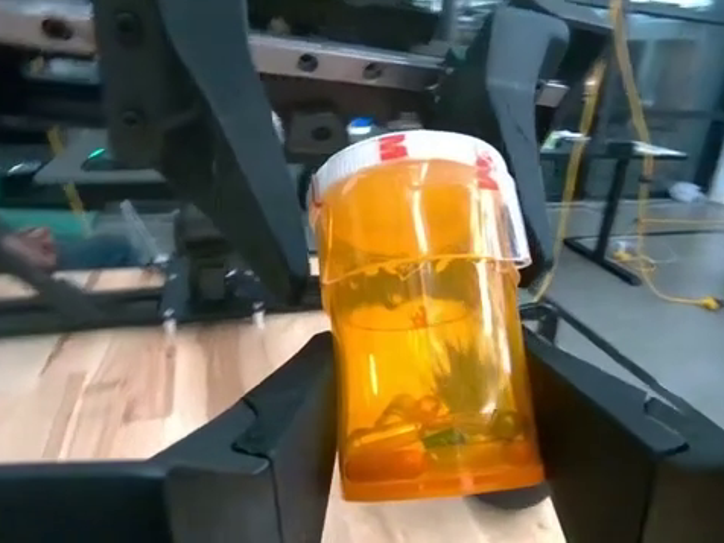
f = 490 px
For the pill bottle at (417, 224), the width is 3.6 centimetres.
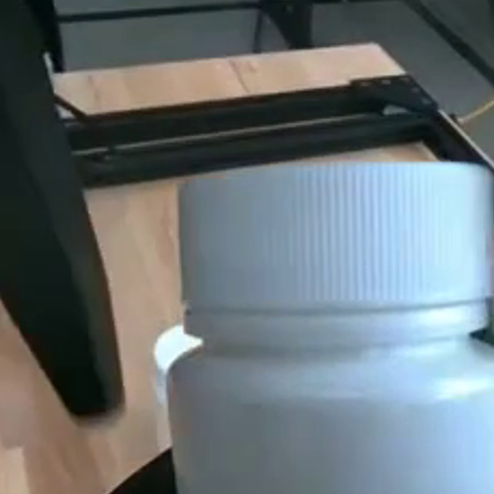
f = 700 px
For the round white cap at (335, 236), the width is 1.2 centimetres.
